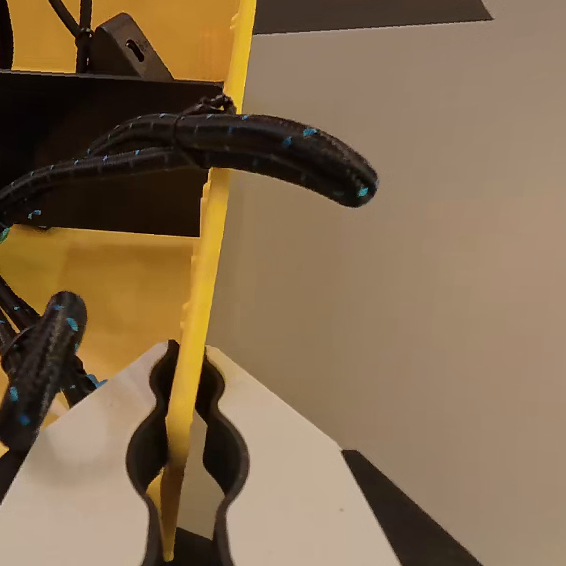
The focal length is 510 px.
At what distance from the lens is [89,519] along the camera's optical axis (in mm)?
69

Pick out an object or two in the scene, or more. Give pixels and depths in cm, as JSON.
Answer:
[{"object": "small black switch box", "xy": [126, 46], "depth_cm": 24.3}]

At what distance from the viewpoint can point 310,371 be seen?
22.9cm

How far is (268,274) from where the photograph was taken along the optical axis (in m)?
0.260

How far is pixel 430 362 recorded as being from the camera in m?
0.242

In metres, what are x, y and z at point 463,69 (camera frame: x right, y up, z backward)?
(0.104, 0.121, -0.384)

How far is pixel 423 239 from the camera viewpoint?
0.288 meters

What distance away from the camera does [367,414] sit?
0.723 feet

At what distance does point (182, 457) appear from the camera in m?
0.107

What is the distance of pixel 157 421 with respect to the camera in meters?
0.099
